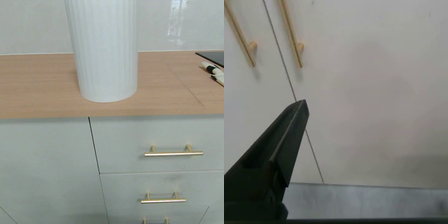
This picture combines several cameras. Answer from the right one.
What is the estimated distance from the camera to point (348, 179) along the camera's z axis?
63.4 centimetres

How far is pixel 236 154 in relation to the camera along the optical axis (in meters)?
0.60

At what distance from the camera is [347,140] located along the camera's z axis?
1.579 feet

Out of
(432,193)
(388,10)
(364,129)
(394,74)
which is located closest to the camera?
(388,10)

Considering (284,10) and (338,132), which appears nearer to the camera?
(284,10)

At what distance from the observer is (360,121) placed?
42.7 centimetres

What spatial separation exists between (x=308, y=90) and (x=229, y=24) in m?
0.15

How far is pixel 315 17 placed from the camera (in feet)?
0.94

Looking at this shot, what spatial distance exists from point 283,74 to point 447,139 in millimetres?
372

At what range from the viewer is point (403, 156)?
0.50 metres

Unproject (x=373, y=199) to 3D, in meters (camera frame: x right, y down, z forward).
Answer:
(0.140, 0.329, 0.740)

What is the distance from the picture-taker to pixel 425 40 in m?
0.28

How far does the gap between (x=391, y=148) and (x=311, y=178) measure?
295mm

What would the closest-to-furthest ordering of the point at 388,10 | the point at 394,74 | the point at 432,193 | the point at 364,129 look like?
1. the point at 388,10
2. the point at 394,74
3. the point at 364,129
4. the point at 432,193

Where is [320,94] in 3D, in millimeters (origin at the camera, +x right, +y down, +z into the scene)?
(-29, -33, 387)

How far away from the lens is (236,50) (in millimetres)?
346

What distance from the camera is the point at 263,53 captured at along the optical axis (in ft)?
1.12

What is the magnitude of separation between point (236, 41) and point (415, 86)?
29.6 cm

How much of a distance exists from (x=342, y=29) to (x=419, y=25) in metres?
0.11

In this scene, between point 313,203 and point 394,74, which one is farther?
point 313,203

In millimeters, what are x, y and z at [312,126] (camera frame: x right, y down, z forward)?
(-50, 31, 460)

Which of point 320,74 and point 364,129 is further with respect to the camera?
point 364,129

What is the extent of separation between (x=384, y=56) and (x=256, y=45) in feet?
0.65
